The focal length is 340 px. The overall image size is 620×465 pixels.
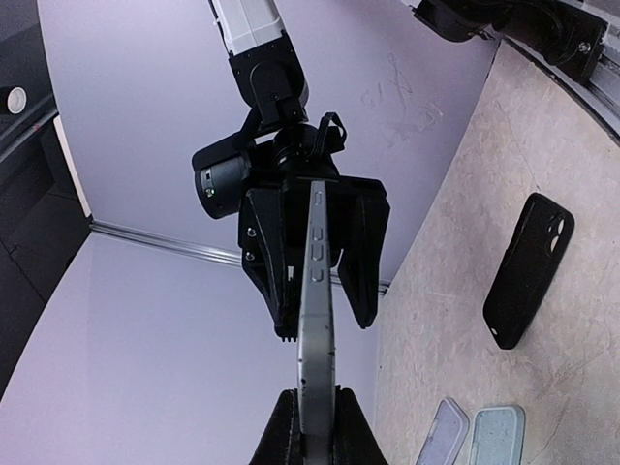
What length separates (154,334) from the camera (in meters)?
0.779

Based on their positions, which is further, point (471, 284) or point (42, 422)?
point (42, 422)

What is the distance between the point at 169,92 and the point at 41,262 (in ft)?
9.888

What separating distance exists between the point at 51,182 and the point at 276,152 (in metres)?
3.092

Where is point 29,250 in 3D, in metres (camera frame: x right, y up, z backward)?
(-2.555, -0.155, -2.369)

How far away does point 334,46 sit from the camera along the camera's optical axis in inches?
20.88

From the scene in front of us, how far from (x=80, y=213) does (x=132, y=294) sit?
262.8 cm

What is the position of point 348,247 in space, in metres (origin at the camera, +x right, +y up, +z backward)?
(0.023, -0.009, -0.215)

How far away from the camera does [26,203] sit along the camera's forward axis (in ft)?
7.165

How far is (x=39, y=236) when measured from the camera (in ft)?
7.968

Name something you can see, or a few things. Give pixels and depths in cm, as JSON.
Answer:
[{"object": "phone", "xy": [315, 292], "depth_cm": 8.9}]

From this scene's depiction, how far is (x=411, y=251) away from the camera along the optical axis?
72.4cm

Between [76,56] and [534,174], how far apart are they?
2.865 feet

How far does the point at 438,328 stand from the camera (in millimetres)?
488

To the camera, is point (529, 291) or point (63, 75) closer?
point (529, 291)

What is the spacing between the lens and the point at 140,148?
741 millimetres

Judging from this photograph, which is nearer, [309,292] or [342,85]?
[309,292]

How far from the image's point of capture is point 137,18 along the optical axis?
20.07 inches
